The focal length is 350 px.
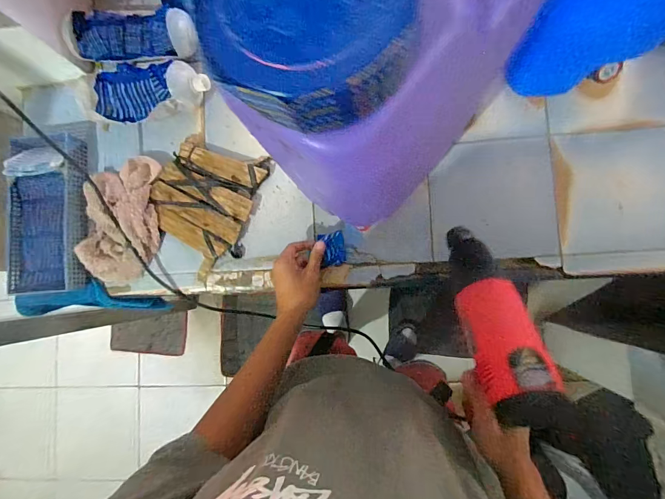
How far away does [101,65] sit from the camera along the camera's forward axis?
2.241ft

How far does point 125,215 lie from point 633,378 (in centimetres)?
122.5

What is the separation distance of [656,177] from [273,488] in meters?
0.773

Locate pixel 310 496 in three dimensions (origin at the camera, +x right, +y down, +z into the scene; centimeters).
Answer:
(-1.6, 18.2, 25.8)

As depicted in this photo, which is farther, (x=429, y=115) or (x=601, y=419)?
(x=601, y=419)

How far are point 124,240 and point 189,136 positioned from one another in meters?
0.222

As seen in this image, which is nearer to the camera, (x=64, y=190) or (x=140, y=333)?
(x=64, y=190)

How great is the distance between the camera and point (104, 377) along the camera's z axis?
1683 mm

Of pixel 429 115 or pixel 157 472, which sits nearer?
pixel 157 472

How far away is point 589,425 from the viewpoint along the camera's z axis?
101.6 cm

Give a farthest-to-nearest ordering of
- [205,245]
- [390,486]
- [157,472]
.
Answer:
[205,245]
[157,472]
[390,486]

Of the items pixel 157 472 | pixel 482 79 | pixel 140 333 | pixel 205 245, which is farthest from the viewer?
pixel 140 333

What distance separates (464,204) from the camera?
0.615 meters

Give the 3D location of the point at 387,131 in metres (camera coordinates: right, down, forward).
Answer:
(0.088, -0.188, 0.554)

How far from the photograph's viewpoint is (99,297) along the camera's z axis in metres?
0.657

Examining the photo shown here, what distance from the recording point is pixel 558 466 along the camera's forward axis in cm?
113.0

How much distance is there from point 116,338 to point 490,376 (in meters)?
1.633

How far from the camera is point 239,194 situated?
2.070ft

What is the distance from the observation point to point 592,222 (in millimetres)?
765

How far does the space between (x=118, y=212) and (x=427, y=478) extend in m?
0.600

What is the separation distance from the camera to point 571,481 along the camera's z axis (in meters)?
1.152

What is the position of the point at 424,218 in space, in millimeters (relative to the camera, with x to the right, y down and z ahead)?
(157, -53, 597)

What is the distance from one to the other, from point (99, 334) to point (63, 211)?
1.235m
